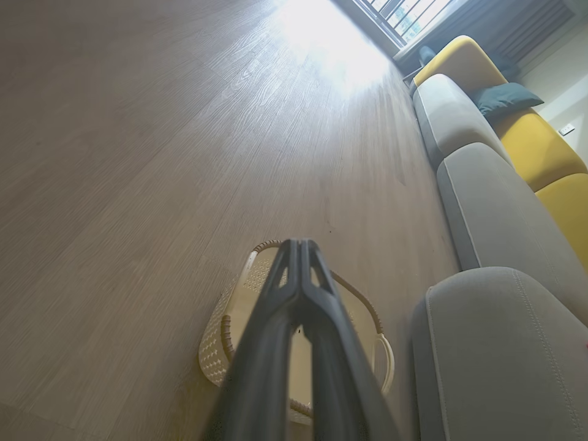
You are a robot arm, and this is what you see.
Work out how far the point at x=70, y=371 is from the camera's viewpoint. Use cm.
About 39.6cm

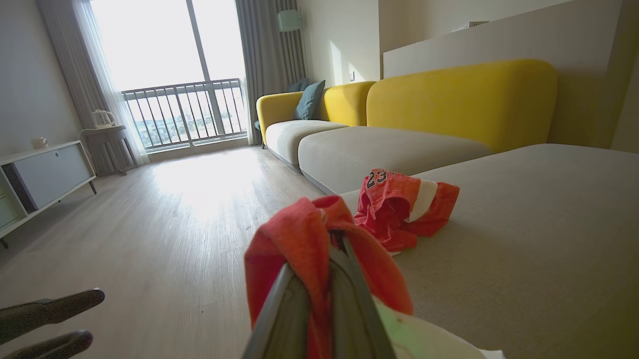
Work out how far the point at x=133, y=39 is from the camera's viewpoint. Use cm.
About 297.2cm

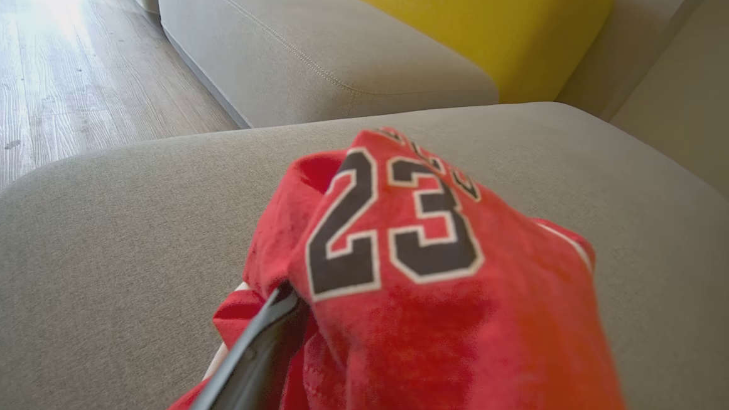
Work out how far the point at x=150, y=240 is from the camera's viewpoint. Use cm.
About 19.1cm

